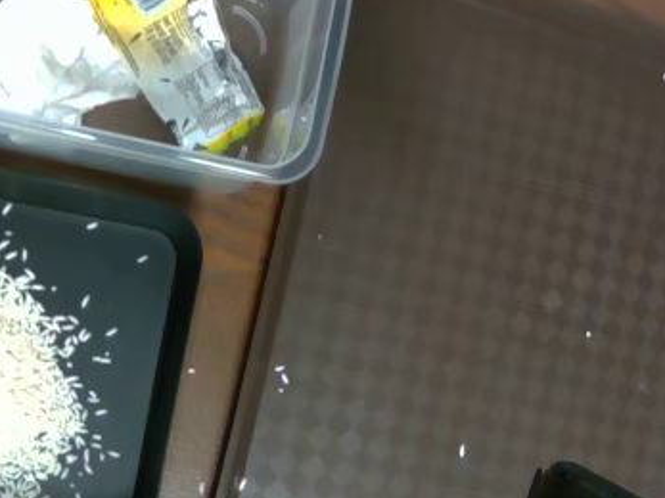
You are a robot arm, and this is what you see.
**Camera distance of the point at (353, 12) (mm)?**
Roughly 374 mm

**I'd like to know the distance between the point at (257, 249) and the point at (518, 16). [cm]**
Roughly 21.9 cm

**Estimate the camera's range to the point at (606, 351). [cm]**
Roughly 40.5 cm

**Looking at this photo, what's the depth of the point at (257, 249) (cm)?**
Roughly 34.5 cm

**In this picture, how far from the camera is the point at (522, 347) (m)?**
Roughly 0.388 m

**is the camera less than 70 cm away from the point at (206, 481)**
Yes

